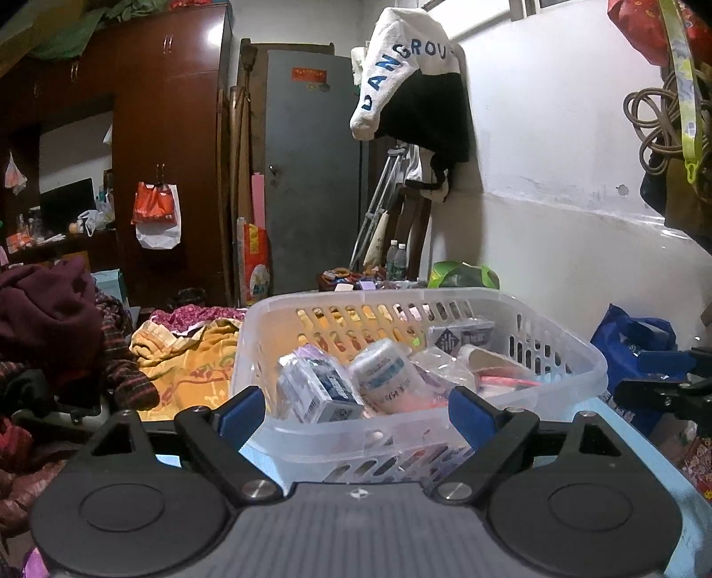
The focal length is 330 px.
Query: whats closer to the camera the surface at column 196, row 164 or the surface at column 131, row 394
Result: surface at column 131, row 394
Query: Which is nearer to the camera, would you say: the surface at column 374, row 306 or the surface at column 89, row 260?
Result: surface at column 374, row 306
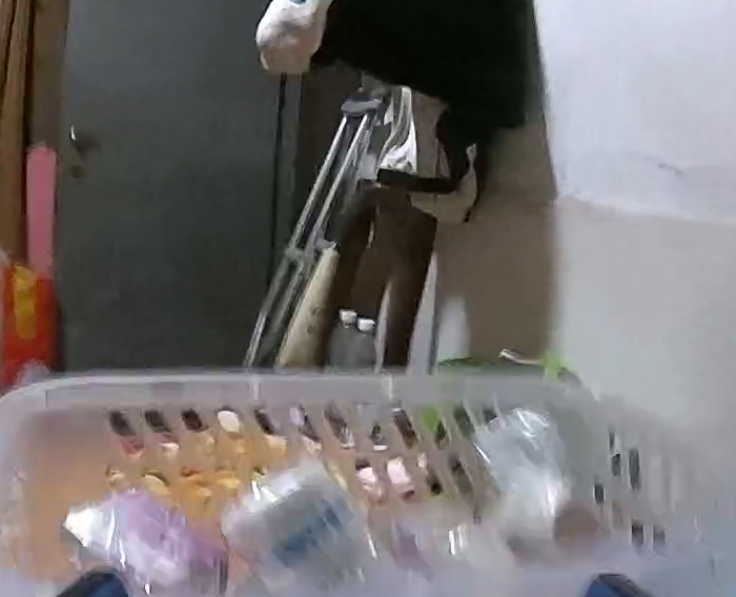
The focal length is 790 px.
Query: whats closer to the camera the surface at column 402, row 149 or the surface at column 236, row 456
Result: surface at column 236, row 456
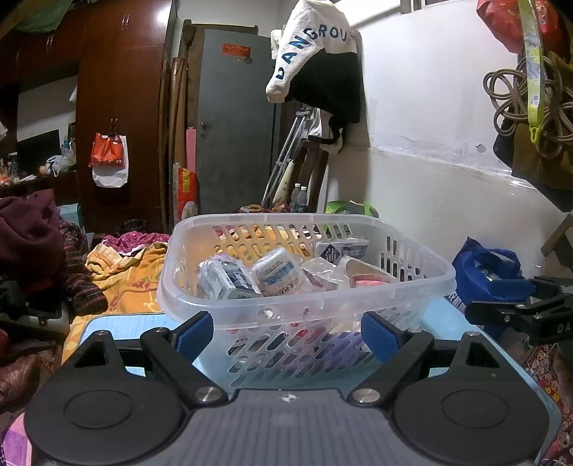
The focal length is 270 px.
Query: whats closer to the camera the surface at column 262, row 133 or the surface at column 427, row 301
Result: surface at column 427, row 301
